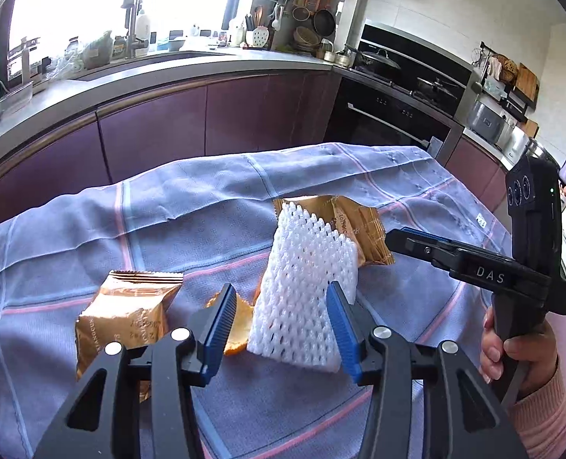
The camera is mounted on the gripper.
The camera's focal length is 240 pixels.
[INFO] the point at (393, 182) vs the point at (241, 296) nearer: The point at (241, 296).
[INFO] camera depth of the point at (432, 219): 31.7cm.
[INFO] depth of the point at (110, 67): 55.2cm.
